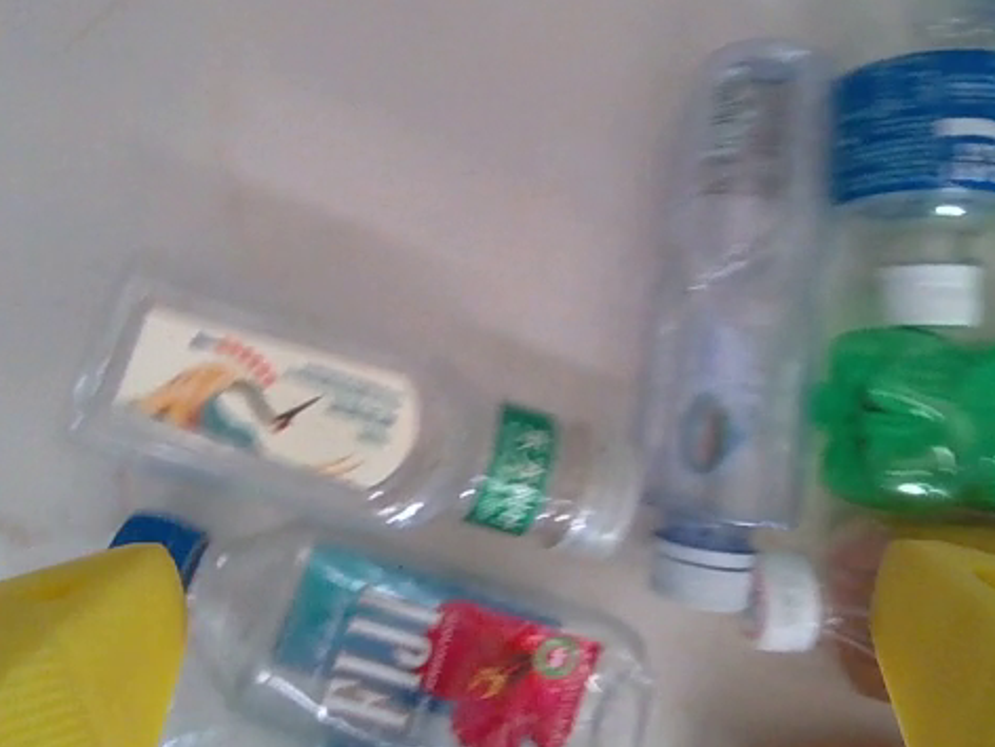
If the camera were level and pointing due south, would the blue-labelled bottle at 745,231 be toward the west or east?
West
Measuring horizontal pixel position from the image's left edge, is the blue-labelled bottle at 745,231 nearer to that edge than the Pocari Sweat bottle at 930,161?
Yes
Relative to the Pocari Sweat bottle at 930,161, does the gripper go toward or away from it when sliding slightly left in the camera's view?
Away from
